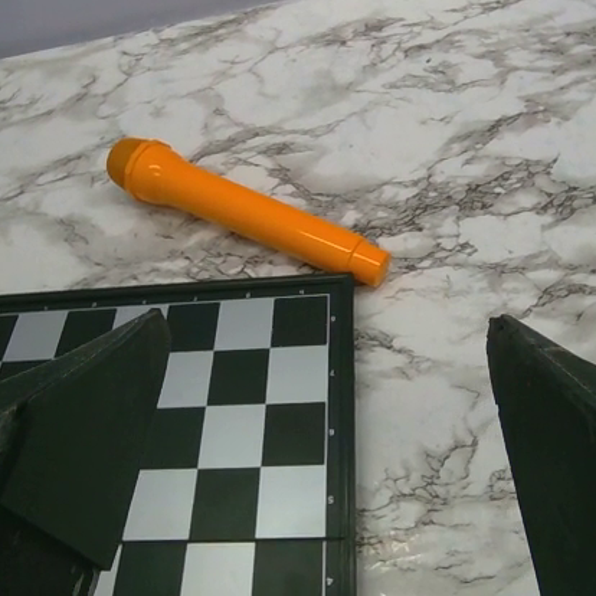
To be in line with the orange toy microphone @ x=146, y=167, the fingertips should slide 6 inches left.
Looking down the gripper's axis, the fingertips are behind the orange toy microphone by 9 inches.
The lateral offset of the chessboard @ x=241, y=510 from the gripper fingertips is 2 inches left.
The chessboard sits 12 inches from the camera.
